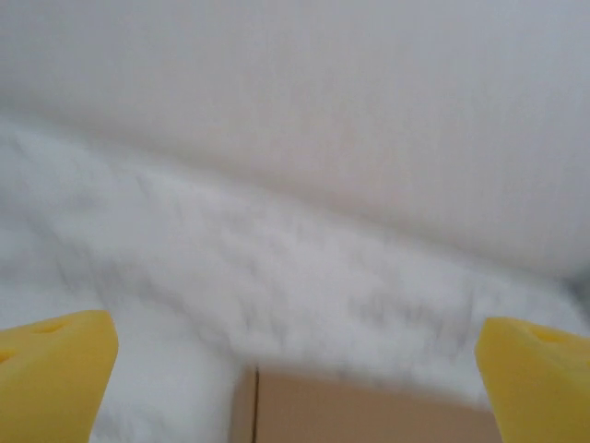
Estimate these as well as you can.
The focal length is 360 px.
does the point at <563, 173> exceed 100 centimetres in distance from the camera
Answer: no
Hey, which is nearer the camera, the point at <425, 107> or the point at <449, 251>?
Answer: the point at <425, 107>
How much distance separates the camera from the point at <297, 110>? No need to be exact. Write numbers in words.
Answer: fifty centimetres
